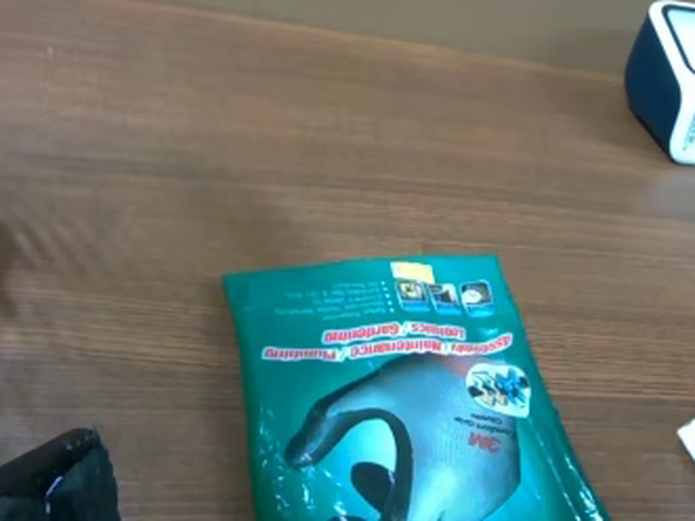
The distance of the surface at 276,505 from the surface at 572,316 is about nineteen centimetres.
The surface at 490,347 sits thirty-one centimetres from the camera.
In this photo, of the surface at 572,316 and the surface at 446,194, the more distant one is the surface at 446,194.
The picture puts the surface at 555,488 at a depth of twenty-six centimetres.
